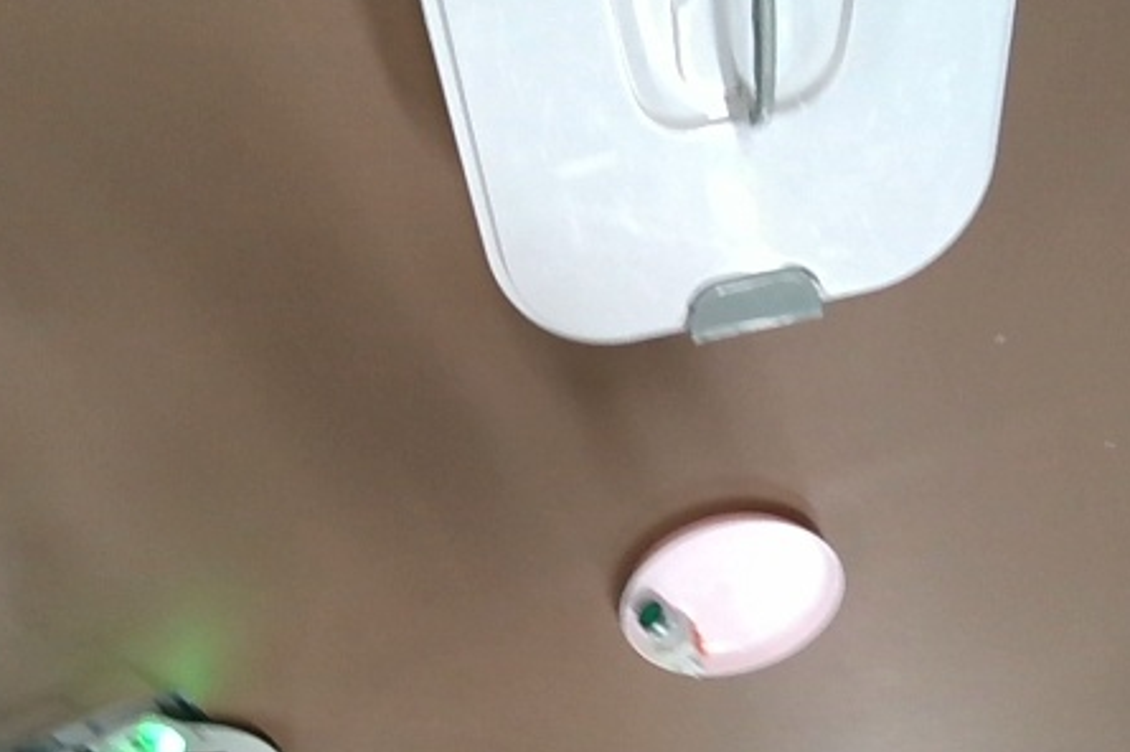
How wide is the pink plate at column 752, row 590 from the gripper's point of view? (Unit: inches) Answer in a sentence.
Side to side, the width of the pink plate at column 752, row 590 is about 7.3 inches.
Determine whether the pink plate at column 752, row 590 or the box at column 529, row 204 is closer to the camera. Answer in a sentence.
Checking the pink plate at column 752, row 590 against the box at column 529, row 204, the one with less depth is the box.
